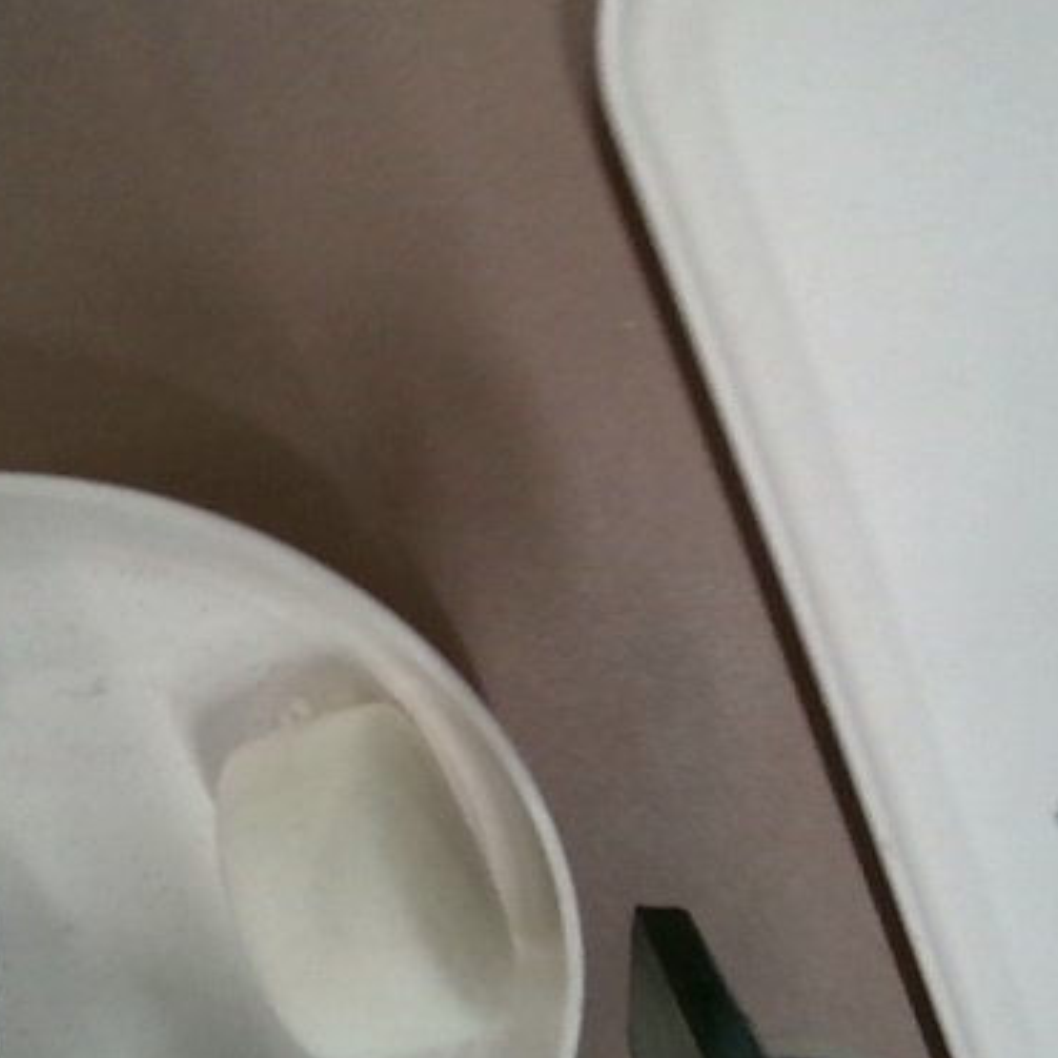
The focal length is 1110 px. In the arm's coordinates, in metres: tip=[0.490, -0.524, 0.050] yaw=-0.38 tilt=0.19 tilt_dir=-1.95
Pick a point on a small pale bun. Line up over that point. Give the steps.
Small pale bun: pixel (358, 876)
Going straight down, the gripper lands at: (324, 832)
Error right in the picture ~ 0.006 m
Error up in the picture ~ -0.008 m
Picture right, in the arm's axes = (cos(yaw), sin(yaw)) = (cos(-0.38), sin(-0.38)) = (0.929, -0.371)
Picture up, in the arm's axes = (-sin(yaw), cos(yaw)) = (0.371, 0.929)
Move = error right * picture right + error up * picture up = 0.006 * (0.929, -0.371) + (-0.008) * (0.371, 0.929) = (0.003, -0.010) m
Goal = tip + move = (0.490, -0.524) + (0.003, -0.010) = (0.493, -0.534) m
Length of the move = sqrt(0.003**2 + (-0.010)**2) = 0.010 m
Lined up already (within 0.02 m)? 0.010 < 0.02, so yes
